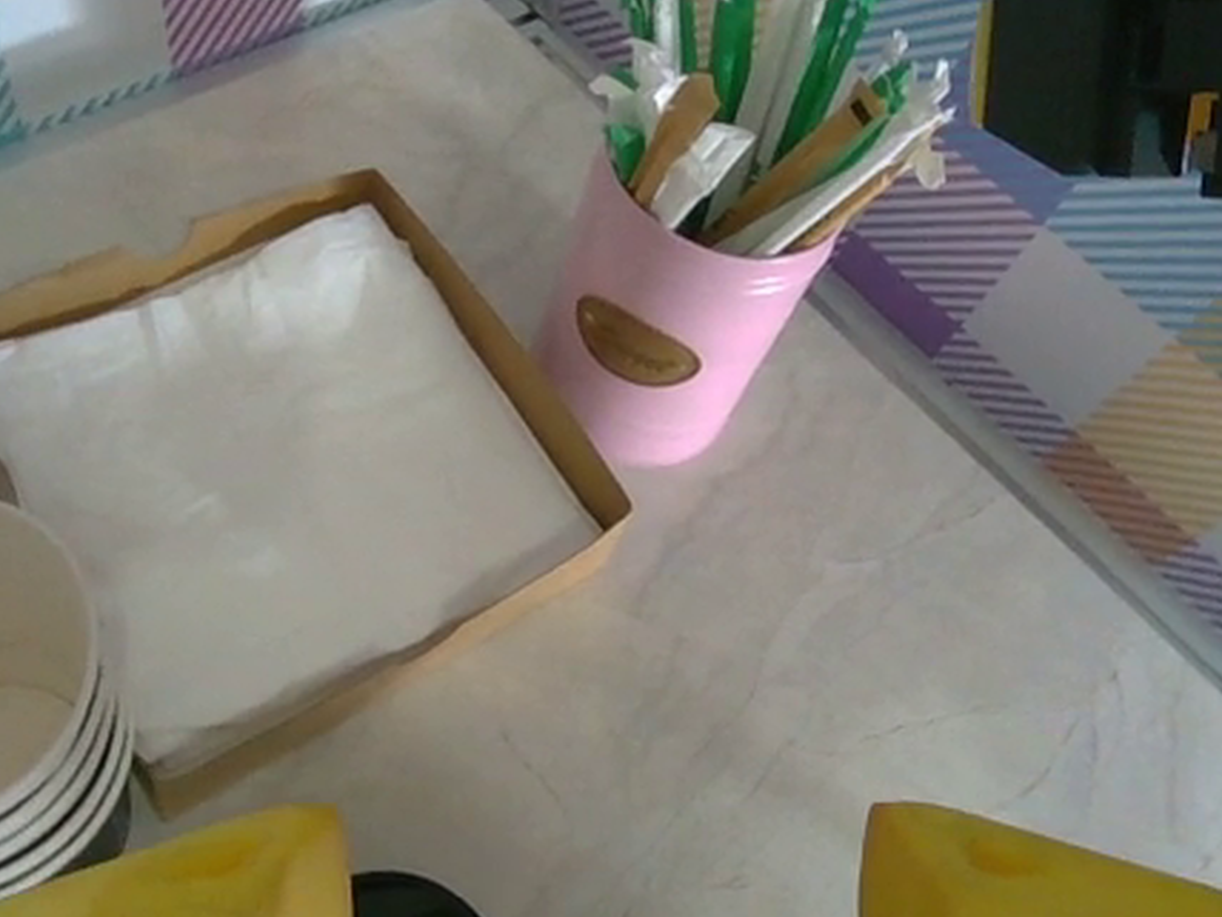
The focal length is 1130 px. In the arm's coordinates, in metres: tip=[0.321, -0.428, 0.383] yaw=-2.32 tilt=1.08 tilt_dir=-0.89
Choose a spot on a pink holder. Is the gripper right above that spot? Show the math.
Pink holder: pixel (658, 335)
Where the gripper would land: below the picture
Error right in the picture ~ 0.088 m
Error up in the picture ~ 0.273 m
Picture right, in the arm's axes = (cos(yaw), sin(yaw)) = (cos(-2.32), sin(-2.32)) = (-0.681, -0.732)
Picture up, in the arm's axes = (-sin(yaw), cos(yaw)) = (0.732, -0.681)
Move = error right * picture right + error up * picture up = 0.088 * (-0.681, -0.732) + 0.273 * (0.732, -0.681) = (0.140, -0.250) m
Goal = tip + move = (0.321, -0.428) + (0.140, -0.250) = (0.461, -0.678) m
Distance to move = sqrt(0.140**2 + (-0.250)**2) = 0.287 m
Lined up (within 0.02 m)? 0.287 >= 0.02, so no
